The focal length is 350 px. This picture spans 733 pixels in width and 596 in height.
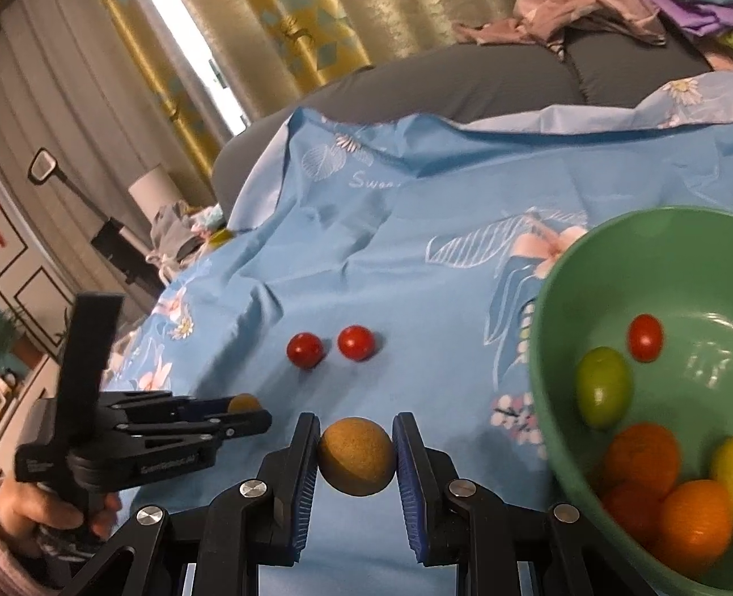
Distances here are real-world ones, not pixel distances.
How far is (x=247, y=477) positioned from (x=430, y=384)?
15.1 cm

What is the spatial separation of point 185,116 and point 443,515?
134.7 cm

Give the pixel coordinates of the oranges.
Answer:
(695,519)

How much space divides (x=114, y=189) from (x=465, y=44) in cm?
156.1

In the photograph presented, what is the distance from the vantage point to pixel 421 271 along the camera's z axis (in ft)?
1.02

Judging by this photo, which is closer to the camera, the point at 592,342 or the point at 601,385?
the point at 601,385

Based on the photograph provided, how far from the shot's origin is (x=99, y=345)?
0.442 feet

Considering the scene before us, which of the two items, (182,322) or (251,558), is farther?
(182,322)

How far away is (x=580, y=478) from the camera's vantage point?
0.262ft

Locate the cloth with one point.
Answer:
(415,239)

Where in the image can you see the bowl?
(550,352)

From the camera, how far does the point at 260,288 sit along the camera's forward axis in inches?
15.06

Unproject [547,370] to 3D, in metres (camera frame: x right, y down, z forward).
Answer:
(0.079, 0.029, 0.134)

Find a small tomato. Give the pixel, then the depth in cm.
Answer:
(645,338), 15.9 cm

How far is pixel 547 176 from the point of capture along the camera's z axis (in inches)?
14.79

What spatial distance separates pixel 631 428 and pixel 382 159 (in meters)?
0.52

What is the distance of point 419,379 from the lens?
23.7 centimetres

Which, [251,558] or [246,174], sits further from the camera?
[246,174]

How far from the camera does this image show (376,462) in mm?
98

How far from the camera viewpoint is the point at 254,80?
91.3cm

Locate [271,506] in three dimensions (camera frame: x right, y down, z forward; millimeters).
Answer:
(-23, 49, 70)
